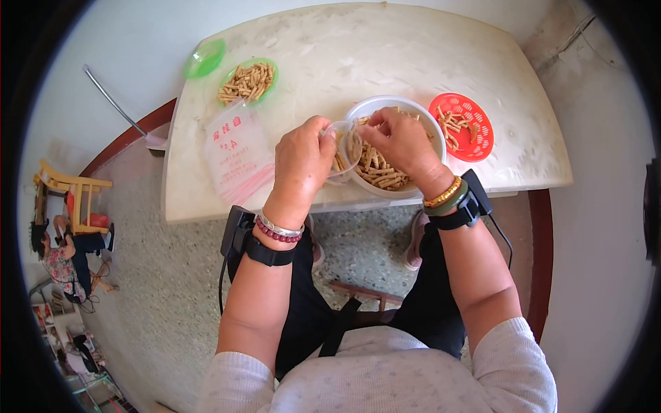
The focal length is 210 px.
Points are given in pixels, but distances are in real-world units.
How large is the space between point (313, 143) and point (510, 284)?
332mm

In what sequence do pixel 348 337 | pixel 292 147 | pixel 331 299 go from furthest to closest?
pixel 331 299 → pixel 348 337 → pixel 292 147

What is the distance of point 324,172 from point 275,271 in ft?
0.452

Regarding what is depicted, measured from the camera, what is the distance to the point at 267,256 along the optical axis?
9.44 inches

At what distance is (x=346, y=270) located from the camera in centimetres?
82.7

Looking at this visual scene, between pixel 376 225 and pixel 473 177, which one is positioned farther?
pixel 376 225

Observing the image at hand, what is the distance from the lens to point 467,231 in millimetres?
237

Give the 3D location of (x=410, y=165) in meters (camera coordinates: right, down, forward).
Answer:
(0.087, -0.057, 0.244)

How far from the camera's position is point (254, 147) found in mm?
405

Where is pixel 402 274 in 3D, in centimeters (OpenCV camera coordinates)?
(25.7, 25.4, 80.7)

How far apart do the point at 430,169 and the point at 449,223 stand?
2.89 inches

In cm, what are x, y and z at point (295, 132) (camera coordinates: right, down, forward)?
(-5.0, -9.3, 23.3)

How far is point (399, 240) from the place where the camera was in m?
0.838

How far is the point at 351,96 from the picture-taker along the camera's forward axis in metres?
0.430

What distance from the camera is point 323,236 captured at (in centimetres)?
83.7

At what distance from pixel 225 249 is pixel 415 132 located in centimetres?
29.8

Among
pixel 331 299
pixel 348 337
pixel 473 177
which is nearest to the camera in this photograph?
pixel 473 177

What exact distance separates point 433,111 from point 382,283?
66.6 centimetres

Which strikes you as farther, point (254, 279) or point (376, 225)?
point (376, 225)

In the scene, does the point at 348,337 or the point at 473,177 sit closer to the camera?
the point at 473,177

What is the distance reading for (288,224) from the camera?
0.243 metres

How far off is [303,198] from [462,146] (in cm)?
38.3

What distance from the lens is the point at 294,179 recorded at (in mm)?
228
